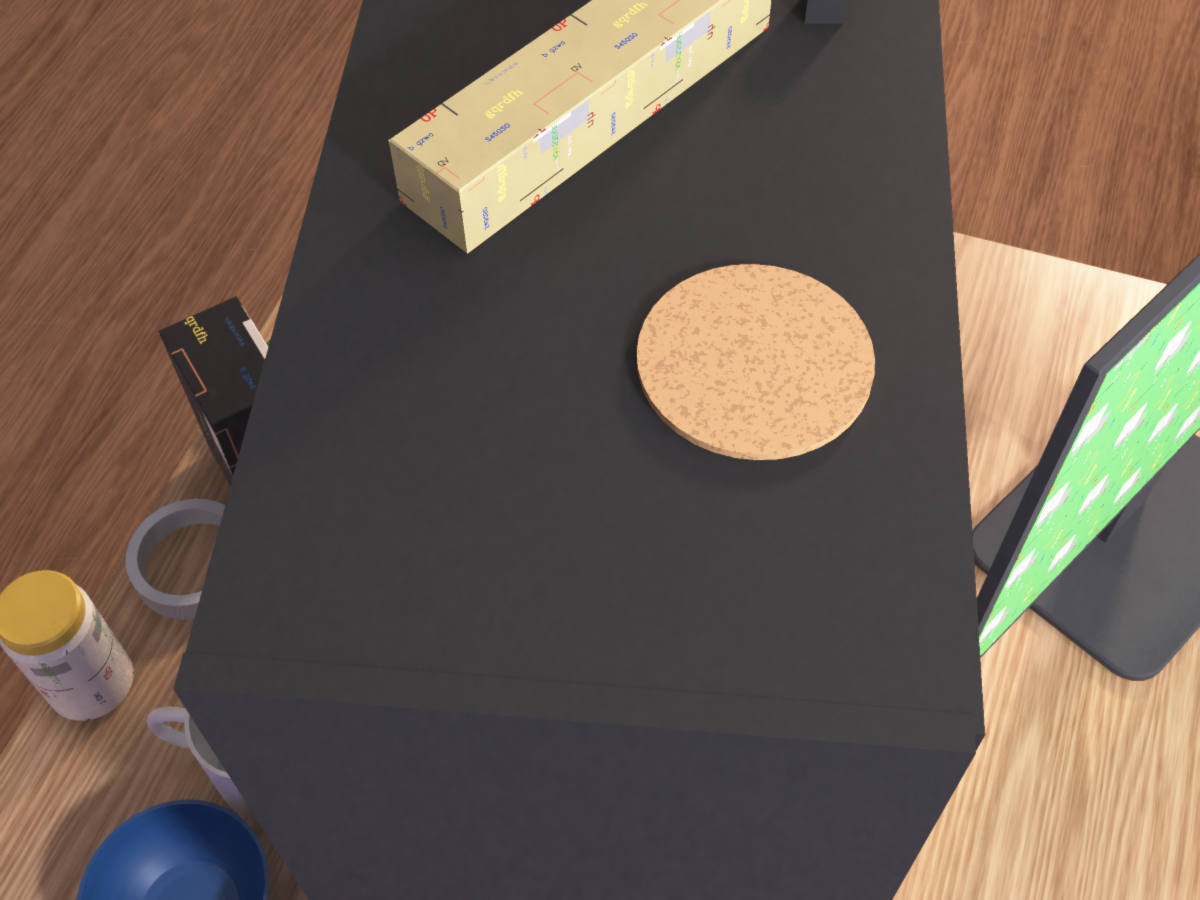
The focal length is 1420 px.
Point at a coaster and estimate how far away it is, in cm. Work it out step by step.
Position in the image: (755, 362)
Opposite edges: (637, 362), (874, 362)
Apparent size = 874 - 637 = 237 px
Real size ~ 9.2 cm
Distance = focal length * real size / apparent size = 1420 * 9.2 / 237 = 55.1 cm
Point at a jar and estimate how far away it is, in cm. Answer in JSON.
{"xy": [63, 645], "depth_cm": 94.4}
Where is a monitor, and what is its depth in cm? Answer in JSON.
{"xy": [1091, 481], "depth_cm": 77.9}
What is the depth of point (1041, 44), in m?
2.679
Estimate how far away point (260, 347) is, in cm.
101.8
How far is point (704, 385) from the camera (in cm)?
54.8
